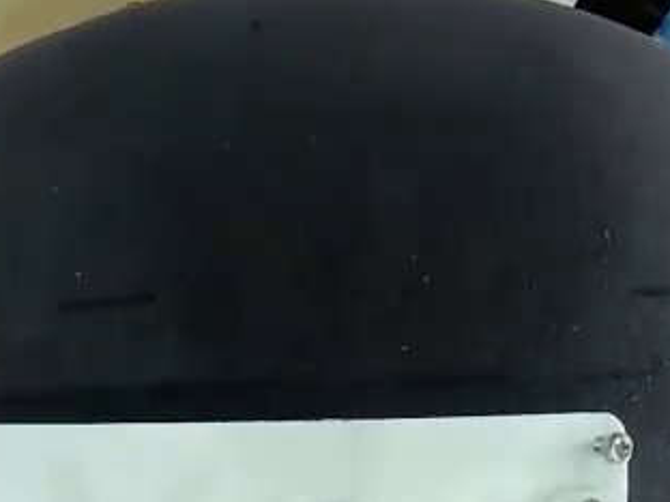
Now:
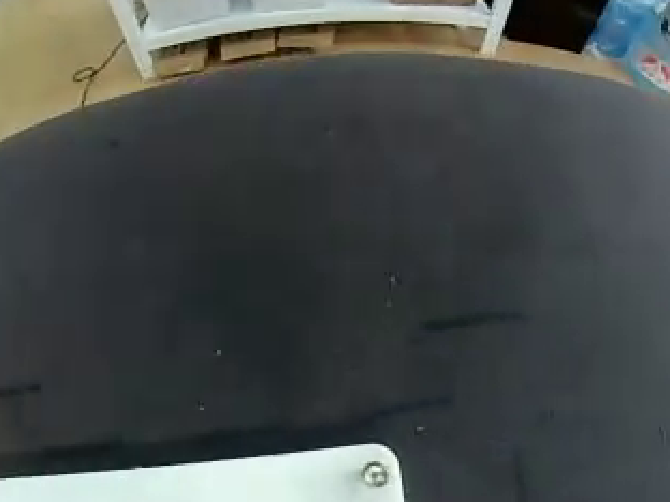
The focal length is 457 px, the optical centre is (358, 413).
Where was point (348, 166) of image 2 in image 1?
[548, 106]
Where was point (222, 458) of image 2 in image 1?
[425, 412]
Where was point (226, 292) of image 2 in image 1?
[429, 211]
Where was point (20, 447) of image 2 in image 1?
[112, 380]
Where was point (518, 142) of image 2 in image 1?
out of view
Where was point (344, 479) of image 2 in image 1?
[576, 451]
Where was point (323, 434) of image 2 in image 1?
[543, 395]
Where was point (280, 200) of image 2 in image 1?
[481, 123]
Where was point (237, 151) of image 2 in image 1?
[422, 61]
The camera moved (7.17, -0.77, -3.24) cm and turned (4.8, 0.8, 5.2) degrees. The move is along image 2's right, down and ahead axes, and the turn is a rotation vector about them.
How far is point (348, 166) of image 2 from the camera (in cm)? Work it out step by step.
In image 1: (548, 106)
Lens distortion: too large to triangulate
Depth ~ 19.3 cm
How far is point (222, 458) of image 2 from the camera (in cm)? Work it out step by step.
In image 1: (425, 412)
Lens distortion: small
Corrected for the turn = (425, 412) rotated by (-4.8, -0.8, -5.2) degrees = (420, 444)
Parallax in x = 420 - 222 = 198 px
Pixels from centre = 420 - 358 = 62 px
Depth = (focal length * move right - pixels from centre * move ahead) / parallax = (457 * 7.17 - 62 * (-3.24)) / 198 = (3276.69 - (-200.88)) / 198 = 3477.57 / 198 = 17.6 cm
